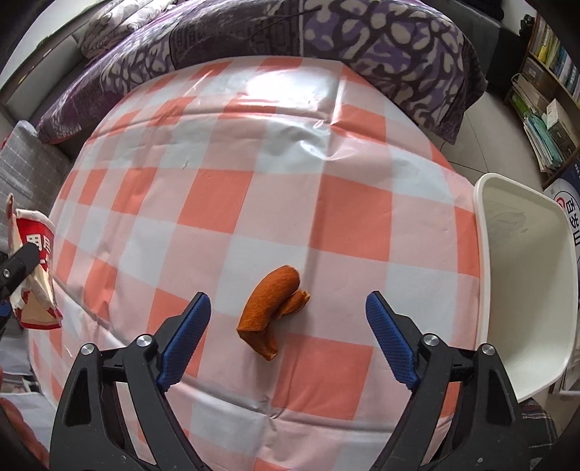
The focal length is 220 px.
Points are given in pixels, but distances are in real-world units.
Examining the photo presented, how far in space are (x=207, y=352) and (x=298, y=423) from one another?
0.269 ft

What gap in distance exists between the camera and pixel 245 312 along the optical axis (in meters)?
0.121

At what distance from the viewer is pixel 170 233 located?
0.566 feet

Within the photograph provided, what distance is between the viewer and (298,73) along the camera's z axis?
0.230 meters

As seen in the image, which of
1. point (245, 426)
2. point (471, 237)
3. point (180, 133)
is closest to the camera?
point (245, 426)

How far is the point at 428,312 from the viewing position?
0.409ft

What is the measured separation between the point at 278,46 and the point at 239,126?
8.62 inches

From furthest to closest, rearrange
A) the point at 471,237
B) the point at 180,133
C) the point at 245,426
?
the point at 180,133
the point at 471,237
the point at 245,426

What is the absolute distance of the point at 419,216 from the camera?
0.149 m

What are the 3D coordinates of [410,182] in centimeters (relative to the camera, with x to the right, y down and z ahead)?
(9.8, -4.5, 16.0)

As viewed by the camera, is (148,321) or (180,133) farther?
(180,133)

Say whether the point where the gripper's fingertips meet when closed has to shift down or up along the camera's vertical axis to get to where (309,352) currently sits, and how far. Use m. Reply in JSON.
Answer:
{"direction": "down", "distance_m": 0.038}

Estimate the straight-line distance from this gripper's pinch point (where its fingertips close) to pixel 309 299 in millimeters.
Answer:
13

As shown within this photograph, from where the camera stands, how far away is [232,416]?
0.118 m

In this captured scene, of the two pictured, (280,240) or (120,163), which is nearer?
(280,240)

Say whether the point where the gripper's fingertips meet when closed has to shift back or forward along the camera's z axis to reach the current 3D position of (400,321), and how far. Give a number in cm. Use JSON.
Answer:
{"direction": "back", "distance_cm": 4.7}

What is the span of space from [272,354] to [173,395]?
0.326ft

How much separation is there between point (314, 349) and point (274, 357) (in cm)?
2.7

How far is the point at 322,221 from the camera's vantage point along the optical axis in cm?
15.5

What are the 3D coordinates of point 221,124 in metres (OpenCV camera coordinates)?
(-0.069, -0.113, 0.198)

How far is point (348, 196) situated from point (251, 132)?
10.7 centimetres

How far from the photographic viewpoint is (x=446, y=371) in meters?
0.050

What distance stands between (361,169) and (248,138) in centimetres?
10.3

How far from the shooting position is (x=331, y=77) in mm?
225

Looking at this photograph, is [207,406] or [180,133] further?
[180,133]

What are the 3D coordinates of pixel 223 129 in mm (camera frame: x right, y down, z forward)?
(-66, -106, 196)

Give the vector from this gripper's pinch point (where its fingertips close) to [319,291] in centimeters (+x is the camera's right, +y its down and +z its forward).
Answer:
(1.8, -0.1, 1.2)
